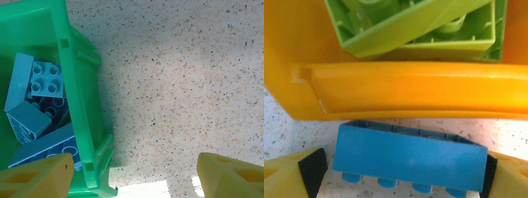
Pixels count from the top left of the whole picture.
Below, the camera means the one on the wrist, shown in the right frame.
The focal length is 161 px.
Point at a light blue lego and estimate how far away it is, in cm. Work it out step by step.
Location: (408, 158)
Edges: (336, 148), (485, 170)
Span in the image = sqrt((485 - 336)^2 + (170 - 148)^2) = 151 px
Actual span ≈ 6.3 cm
Distance = focal length * actual span / span in the image = 161 * 6.3 / 151 = 6.7 cm
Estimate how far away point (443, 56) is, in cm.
8.0
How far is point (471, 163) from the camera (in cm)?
6.7
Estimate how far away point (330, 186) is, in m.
0.095
